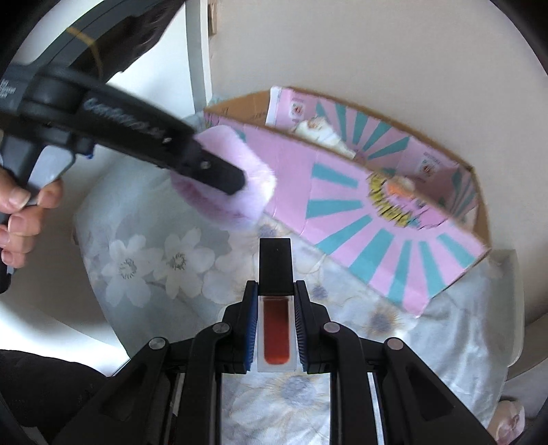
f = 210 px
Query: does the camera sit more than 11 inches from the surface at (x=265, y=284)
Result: No
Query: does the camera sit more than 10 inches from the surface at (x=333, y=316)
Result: No
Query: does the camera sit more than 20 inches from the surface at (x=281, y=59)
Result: No
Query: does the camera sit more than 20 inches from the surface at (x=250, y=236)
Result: No
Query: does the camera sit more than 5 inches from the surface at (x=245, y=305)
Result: No
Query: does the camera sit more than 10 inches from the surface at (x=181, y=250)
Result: No
